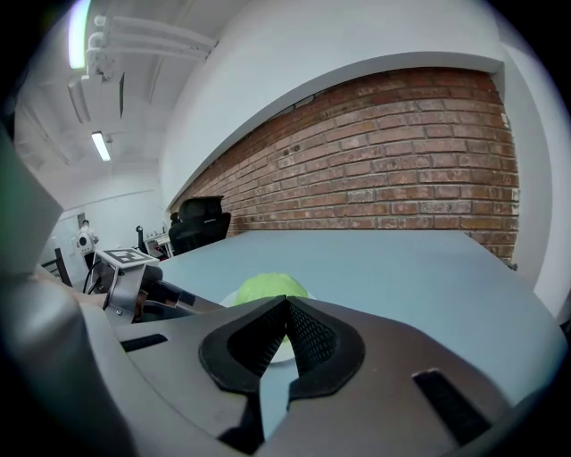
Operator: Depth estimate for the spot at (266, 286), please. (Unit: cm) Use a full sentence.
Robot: The distance from the camera to the spot at (266, 286) comes out to 15.2 cm.
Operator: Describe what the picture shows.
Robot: A wide-angle view over a gripper shows a rounded light green object on a white plate on a pale blue-grey table, with a brick wall, a black chair and other equipment in a white room behind.
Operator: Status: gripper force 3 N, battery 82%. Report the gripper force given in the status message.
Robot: The gripper force is 3 N.
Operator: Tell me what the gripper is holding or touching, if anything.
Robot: The gripper doesn't appear to be holding anything.
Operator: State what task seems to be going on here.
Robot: A gripper seems to be reaching toward an object on a table, perhaps to pick it up.
